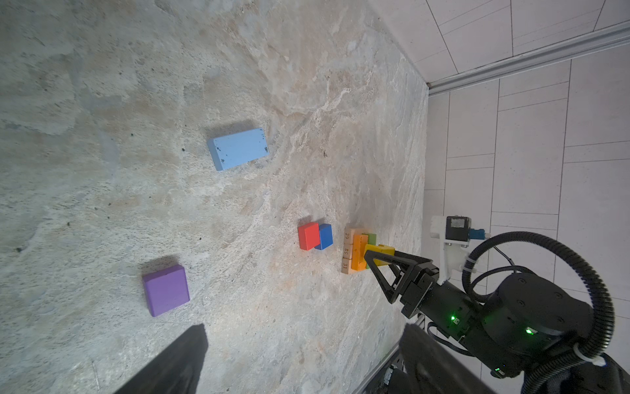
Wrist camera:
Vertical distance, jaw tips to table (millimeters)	159
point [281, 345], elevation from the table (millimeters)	0
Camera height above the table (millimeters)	222
